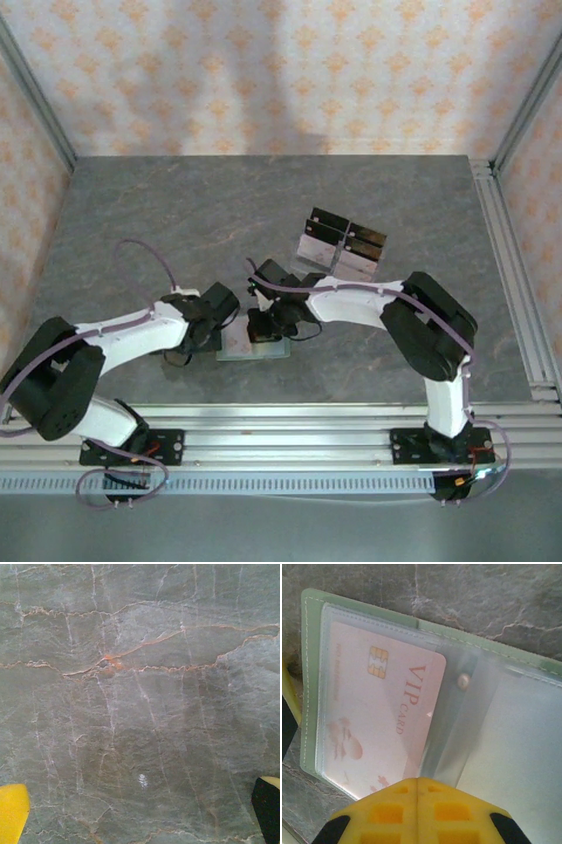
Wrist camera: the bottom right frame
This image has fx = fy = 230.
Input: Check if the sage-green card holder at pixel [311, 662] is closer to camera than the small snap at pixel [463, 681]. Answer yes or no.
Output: no
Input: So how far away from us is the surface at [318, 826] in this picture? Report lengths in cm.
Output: about 17.1 cm
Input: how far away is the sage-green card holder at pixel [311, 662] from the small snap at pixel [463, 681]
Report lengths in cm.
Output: about 8.2 cm
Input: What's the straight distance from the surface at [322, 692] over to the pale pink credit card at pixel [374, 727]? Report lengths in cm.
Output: about 3.7 cm
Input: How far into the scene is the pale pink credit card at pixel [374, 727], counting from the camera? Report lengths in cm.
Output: about 10.9 cm
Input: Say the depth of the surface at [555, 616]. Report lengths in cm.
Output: about 6.6 cm
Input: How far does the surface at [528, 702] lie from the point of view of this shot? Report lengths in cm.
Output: about 7.5 cm
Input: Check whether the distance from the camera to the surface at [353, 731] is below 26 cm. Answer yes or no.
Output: yes
